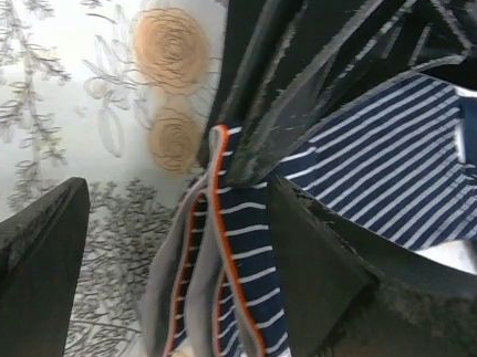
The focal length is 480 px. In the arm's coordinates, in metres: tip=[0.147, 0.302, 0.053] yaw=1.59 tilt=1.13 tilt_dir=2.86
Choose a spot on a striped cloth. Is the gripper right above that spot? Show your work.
Striped cloth: pixel (377, 166)
Going straight down, the gripper lands at: (111, 194)
Gap right in the picture: about 0.135 m
Gap up in the picture: about 0.015 m
Picture right, in the arm's axes = (cos(yaw), sin(yaw)) = (cos(1.59), sin(1.59)) = (-0.019, 1.000)
Picture up, in the arm's axes = (-sin(yaw), cos(yaw)) = (-1.000, -0.019)
Move = gap right * picture right + gap up * picture up = 0.135 * (-0.019, 1.000) + 0.015 * (-1.000, -0.019) = (-0.018, 0.135) m
New position = tip + move = (0.147, 0.302) + (-0.018, 0.135) = (0.129, 0.437) m
Distance to move = sqrt((-0.018)^2 + 0.135^2) = 0.136 m
Lined up (within 0.02 m)? 0.136 >= 0.02, so no
